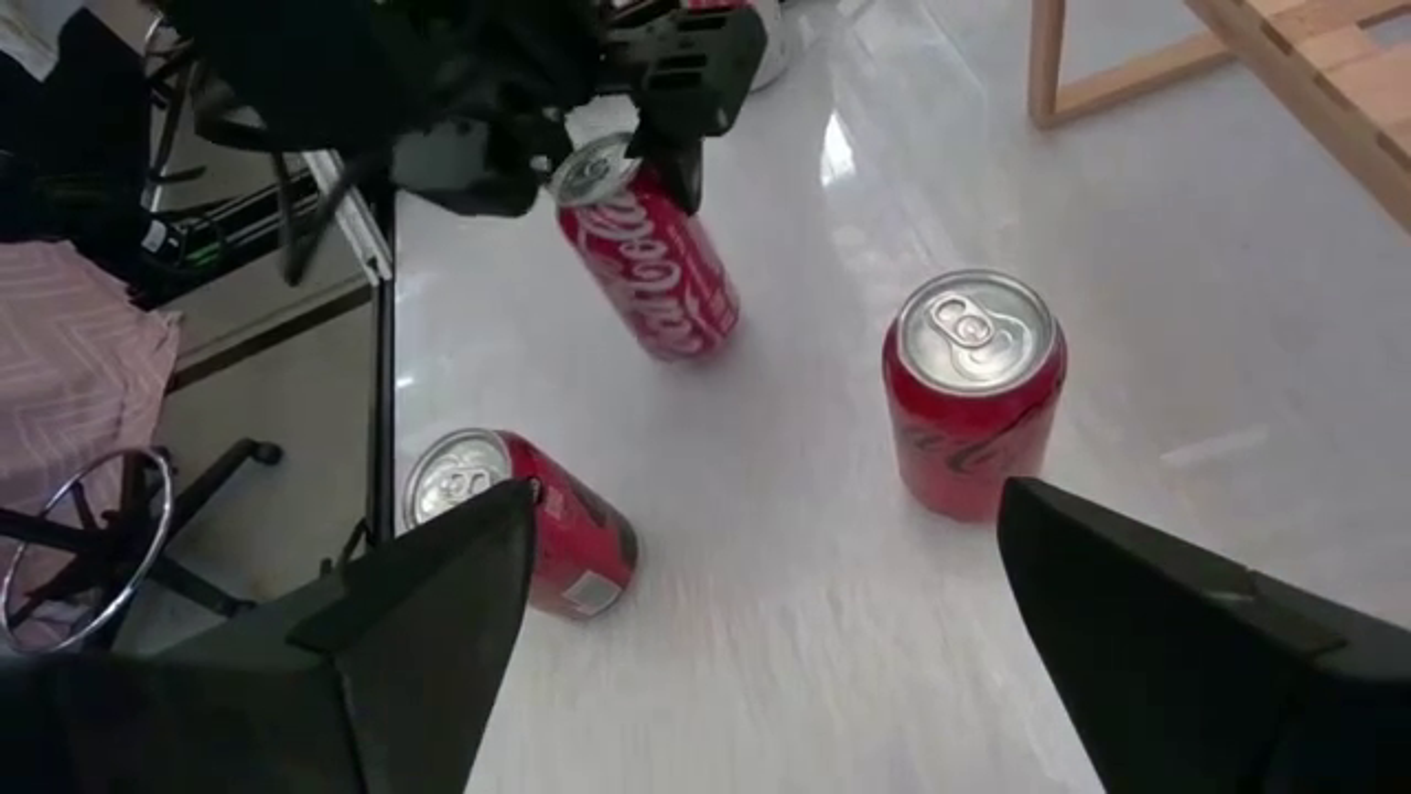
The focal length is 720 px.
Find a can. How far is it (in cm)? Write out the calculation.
Location: (644, 245)
Edge pixels: (598, 284), (694, 218)
Size in pixels = √((694 - 598)² + (284 - 218)²) = 116 px
Real size ≈ 5.6 cm
Distance from the camera = focal length × real size / size in pixels = 720 × 5.6 / 116 = 34.8 cm
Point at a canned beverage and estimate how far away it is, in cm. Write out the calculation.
Location: (973, 349)
Edge pixels: (886, 372), (1052, 415)
Size in pixels = √((1052 - 886)² + (415 - 372)²) = 171 px
Real size ≈ 6.0 cm
Distance from the camera = focal length × real size / size in pixels = 720 × 6.0 / 171 = 25.3 cm
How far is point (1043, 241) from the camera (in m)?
0.41
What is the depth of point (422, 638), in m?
0.07
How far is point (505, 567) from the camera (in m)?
0.09
